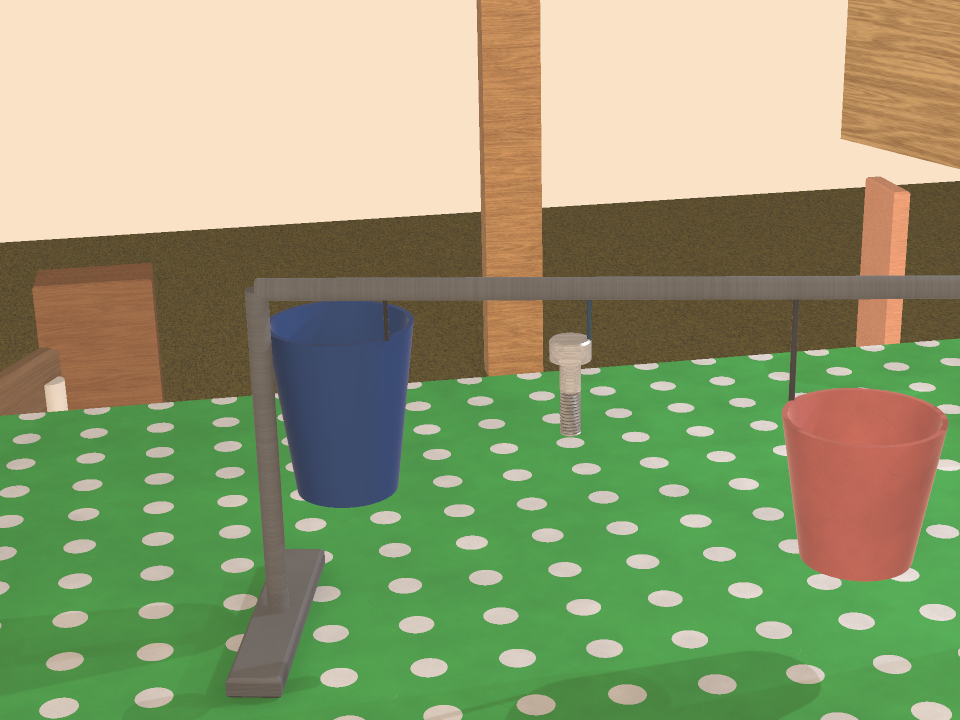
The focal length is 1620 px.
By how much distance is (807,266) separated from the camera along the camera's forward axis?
4879 millimetres

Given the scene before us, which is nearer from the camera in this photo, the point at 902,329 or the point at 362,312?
the point at 362,312

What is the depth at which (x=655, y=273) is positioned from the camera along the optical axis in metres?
4.843

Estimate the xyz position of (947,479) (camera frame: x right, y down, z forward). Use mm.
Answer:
(325, 83, 1124)

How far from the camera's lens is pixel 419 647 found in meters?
0.920

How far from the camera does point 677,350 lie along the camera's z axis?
4183 mm

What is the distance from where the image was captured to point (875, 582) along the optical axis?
98.2 cm

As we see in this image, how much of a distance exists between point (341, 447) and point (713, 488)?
0.325 m

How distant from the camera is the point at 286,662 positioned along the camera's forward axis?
0.886m

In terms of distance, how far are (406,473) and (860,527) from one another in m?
0.402

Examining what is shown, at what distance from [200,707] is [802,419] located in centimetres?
36.0

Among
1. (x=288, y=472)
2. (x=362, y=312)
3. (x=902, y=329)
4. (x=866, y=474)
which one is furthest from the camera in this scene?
(x=902, y=329)

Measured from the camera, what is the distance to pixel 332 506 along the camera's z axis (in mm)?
918

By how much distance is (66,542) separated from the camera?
3.473 ft

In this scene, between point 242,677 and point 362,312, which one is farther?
point 362,312

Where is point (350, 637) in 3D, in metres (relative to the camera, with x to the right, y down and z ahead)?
(-0.075, 0.160, 0.932)

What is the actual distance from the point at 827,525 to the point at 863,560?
0.027m
